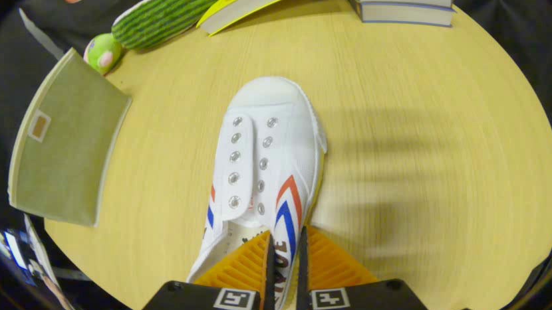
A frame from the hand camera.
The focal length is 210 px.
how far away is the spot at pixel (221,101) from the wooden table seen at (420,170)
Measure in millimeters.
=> Approximately 229 mm.
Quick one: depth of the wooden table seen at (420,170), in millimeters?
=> Approximately 155 mm.
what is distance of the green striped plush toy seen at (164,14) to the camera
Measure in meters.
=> Approximately 0.289 m.
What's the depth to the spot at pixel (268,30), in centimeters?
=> Approximately 29.3 cm.
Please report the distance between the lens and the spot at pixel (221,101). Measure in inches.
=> Approximately 9.6 in.
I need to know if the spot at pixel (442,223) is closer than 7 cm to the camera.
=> No.
